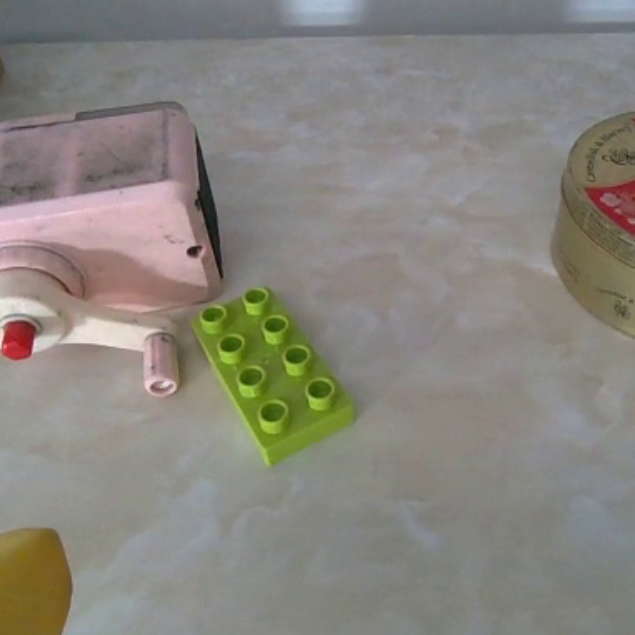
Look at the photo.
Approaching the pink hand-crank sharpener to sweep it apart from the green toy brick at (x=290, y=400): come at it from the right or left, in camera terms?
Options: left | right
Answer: right
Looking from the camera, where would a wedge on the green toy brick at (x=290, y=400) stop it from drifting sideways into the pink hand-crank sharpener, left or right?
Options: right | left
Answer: left
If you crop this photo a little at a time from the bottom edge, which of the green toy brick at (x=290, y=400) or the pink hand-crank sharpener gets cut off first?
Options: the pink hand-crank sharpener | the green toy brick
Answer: the green toy brick
